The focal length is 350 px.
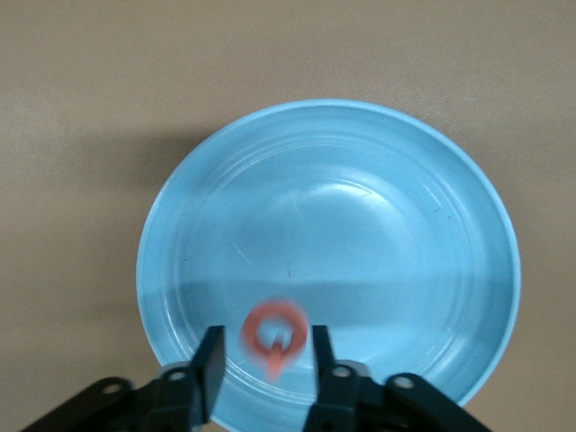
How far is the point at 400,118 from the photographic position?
16.5 cm

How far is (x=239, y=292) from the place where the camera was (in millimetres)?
202

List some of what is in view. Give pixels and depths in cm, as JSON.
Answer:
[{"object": "blue plate", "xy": [360, 181], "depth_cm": 18.6}]

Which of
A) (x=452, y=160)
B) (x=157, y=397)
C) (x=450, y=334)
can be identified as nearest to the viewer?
(x=157, y=397)

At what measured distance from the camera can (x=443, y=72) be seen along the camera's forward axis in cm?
17.7

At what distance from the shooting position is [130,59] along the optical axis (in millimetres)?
184

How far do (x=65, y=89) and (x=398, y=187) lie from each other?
0.189 meters

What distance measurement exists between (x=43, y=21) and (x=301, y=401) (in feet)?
0.844

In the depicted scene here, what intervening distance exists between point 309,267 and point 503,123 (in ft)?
0.422

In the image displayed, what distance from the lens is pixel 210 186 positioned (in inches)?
7.23

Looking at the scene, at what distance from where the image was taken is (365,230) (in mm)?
192

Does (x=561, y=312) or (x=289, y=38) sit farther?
(x=561, y=312)

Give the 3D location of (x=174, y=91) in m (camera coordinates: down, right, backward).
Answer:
(-0.068, -0.062, -0.186)

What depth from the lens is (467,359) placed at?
0.189m

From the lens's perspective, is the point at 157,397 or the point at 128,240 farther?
the point at 128,240

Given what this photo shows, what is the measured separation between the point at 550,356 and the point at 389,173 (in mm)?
150

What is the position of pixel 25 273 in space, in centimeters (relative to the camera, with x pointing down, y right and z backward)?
(3.4, -16.4, -21.3)

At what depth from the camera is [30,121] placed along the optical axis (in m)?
0.194
